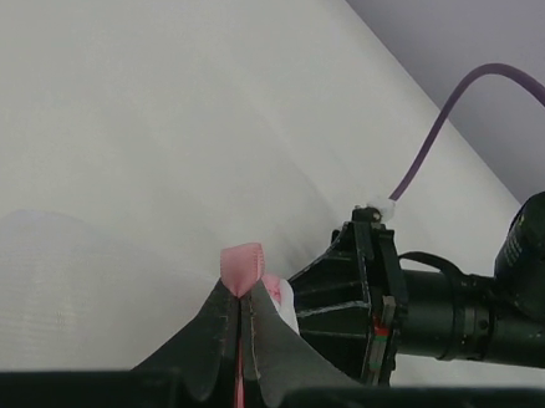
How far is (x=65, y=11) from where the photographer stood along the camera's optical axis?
483 mm

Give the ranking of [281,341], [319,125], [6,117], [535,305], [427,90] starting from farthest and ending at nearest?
1. [427,90]
2. [319,125]
3. [6,117]
4. [535,305]
5. [281,341]

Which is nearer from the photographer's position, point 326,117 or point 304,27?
point 326,117

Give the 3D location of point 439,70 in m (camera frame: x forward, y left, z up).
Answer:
(0.732, -0.242, 0.194)

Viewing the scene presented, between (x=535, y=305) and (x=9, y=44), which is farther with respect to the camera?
(x=9, y=44)

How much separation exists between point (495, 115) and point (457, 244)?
238 mm

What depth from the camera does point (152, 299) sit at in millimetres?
360

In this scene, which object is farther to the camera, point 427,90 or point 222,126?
point 427,90

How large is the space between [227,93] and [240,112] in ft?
0.09

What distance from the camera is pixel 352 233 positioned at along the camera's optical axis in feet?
1.07

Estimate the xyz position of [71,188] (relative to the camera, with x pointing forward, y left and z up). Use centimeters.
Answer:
(37.8, 16.1, 1.2)

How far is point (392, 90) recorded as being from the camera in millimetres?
684

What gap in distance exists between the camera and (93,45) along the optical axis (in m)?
0.48

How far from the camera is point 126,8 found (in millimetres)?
530

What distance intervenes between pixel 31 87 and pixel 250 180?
213 mm

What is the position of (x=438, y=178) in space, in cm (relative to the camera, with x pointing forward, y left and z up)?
(61.7, -20.4, 3.1)

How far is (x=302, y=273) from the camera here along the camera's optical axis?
0.979ft

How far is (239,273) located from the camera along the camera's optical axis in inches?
5.42

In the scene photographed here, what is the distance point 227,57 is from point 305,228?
0.23 metres

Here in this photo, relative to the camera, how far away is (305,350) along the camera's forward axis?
0.09 metres

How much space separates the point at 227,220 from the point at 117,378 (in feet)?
1.31

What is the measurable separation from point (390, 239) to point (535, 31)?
1.534ft

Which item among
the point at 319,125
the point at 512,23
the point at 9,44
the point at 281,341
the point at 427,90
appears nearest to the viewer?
the point at 281,341
